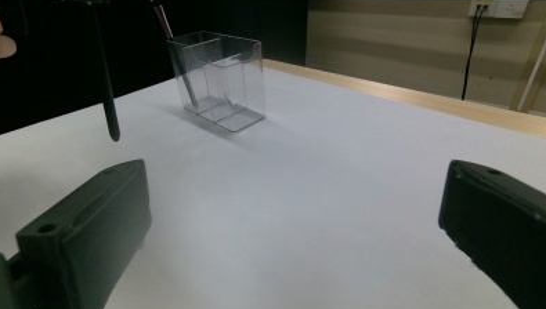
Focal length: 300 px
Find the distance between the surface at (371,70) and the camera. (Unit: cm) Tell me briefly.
The surface at (371,70) sits 157.9cm from the camera.

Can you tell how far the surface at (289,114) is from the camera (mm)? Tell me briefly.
From the lens, the surface at (289,114) is about 410mm away.

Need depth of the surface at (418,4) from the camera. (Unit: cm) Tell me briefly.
The camera is separated from the surface at (418,4) by 130.0cm.

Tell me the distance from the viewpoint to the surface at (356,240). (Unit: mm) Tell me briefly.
Seen from the camera, the surface at (356,240) lies at a depth of 228mm.

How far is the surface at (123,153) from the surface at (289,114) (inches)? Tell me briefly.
Going straight from the surface at (123,153) to the surface at (289,114) covers 8.5in.

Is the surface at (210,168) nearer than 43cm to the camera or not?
Yes.

